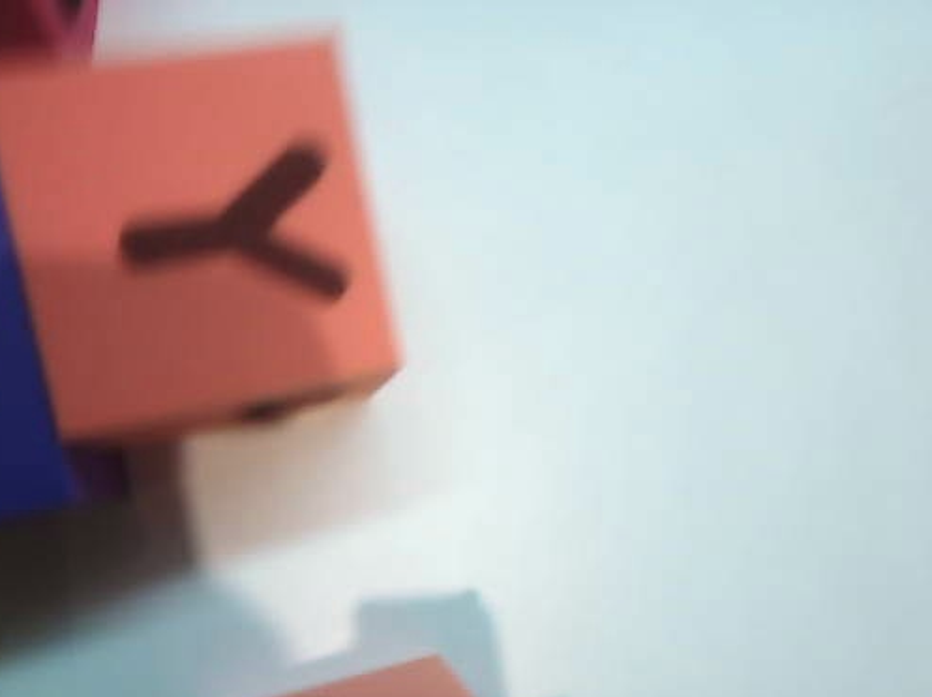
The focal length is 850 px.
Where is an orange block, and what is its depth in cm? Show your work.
Position in the image: (197, 248)
Opposite edges: (21, 262), (362, 190)
Apparent span = √((362 - 21)² + (262 - 190)²) = 349 px
Actual span ≈ 4.7 cm
Depth = focal length × actual span / apparent span = 850 × 4.7 / 349 = 11.4 cm
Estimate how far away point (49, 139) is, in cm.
11.4
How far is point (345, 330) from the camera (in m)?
0.127
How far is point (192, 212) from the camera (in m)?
0.119
